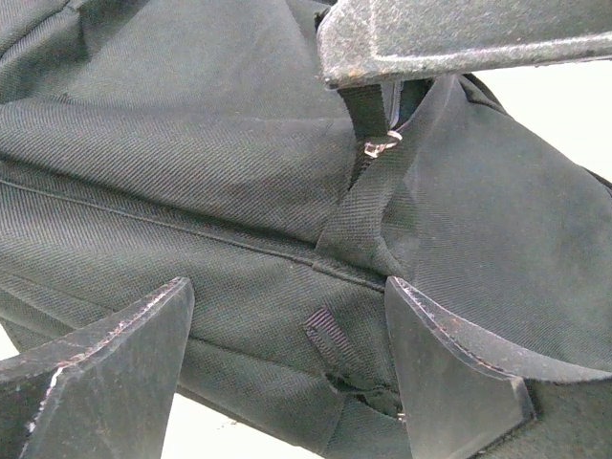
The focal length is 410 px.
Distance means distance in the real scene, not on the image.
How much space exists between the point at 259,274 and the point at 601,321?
226mm

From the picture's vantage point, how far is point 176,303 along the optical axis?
5.00 inches

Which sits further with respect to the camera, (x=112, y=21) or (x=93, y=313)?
(x=112, y=21)

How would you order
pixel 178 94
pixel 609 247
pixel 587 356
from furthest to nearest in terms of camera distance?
1. pixel 609 247
2. pixel 587 356
3. pixel 178 94

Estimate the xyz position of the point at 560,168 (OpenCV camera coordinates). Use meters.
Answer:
(0.189, -0.045, 0.304)

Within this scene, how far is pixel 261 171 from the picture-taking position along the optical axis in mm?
158

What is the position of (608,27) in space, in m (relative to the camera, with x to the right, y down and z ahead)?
(0.061, -0.041, 0.082)

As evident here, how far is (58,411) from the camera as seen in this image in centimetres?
6.7

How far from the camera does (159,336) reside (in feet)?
0.367

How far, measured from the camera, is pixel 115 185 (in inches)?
6.08

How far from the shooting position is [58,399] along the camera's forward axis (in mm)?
67

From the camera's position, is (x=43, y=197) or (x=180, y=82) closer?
(x=43, y=197)

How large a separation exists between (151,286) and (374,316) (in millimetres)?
83

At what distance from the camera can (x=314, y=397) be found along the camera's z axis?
15.7 centimetres

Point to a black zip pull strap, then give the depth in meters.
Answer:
(369,110), 0.110 meters

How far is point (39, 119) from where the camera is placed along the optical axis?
15.8 centimetres

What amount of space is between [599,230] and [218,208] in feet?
0.889

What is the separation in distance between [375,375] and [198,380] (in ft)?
0.221

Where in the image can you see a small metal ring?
[382, 145]
